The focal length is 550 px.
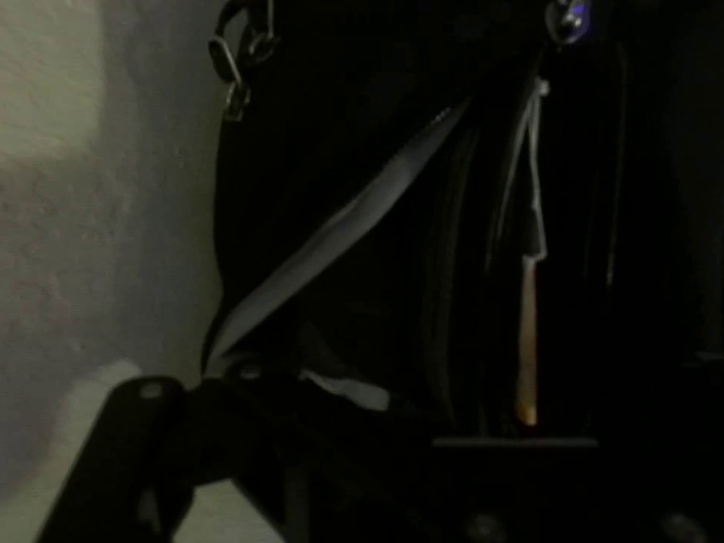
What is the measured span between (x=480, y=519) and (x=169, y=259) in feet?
0.498

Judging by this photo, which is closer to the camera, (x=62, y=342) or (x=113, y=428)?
(x=113, y=428)

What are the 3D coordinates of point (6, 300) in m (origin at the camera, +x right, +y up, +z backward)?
(-0.097, -0.008, -0.148)

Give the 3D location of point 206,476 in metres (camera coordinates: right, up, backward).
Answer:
(-0.033, -0.043, -0.116)

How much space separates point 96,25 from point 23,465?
0.519 feet

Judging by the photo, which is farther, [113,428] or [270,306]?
[270,306]

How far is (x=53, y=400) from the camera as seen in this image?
0.148 metres

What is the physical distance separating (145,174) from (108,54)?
50 millimetres

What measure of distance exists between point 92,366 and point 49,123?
82 millimetres

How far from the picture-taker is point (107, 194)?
184 mm

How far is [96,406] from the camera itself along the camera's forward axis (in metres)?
0.155

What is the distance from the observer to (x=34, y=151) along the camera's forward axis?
0.171 m

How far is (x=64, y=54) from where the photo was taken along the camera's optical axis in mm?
192

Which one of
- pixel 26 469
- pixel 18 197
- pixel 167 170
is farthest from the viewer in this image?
pixel 167 170

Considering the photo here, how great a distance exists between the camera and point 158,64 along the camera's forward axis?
223 mm

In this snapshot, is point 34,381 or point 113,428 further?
point 34,381

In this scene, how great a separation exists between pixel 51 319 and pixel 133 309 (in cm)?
2.5

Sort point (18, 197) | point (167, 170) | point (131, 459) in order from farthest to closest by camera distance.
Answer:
point (167, 170) > point (18, 197) > point (131, 459)

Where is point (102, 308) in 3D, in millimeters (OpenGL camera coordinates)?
(-79, -11, -168)

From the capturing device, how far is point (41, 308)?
15.4 centimetres

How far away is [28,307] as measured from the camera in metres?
0.152

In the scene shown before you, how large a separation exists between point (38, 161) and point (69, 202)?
0.015 meters

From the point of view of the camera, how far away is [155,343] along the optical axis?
6.95 inches
